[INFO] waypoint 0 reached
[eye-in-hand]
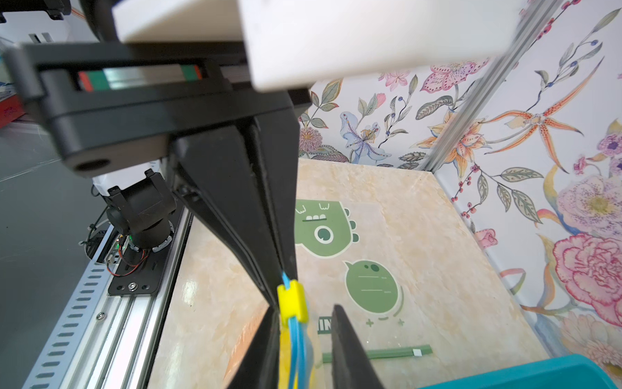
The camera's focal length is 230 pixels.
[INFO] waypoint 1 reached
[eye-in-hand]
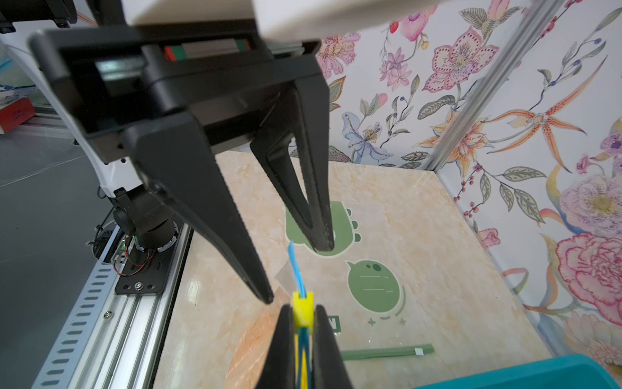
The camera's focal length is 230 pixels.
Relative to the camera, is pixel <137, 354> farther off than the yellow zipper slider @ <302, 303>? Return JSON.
{"estimate": true}
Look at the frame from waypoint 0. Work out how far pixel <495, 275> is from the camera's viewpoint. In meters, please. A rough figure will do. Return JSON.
{"estimate_m": 0.56}
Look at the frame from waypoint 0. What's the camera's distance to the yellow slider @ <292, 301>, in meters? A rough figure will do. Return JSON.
{"estimate_m": 0.09}
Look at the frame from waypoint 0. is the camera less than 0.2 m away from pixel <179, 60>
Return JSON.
{"estimate": true}
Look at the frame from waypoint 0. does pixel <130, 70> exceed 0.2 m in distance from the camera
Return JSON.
{"estimate": false}
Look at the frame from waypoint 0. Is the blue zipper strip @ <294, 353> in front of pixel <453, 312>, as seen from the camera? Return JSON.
{"estimate": true}
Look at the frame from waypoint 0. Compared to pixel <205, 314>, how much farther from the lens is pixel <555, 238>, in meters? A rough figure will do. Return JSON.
{"estimate_m": 0.10}
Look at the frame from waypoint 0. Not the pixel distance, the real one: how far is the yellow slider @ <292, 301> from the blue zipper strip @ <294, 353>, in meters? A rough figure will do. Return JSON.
{"estimate_m": 0.02}
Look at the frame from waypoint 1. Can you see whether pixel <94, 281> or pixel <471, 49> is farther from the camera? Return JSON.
{"estimate": "pixel <471, 49>"}
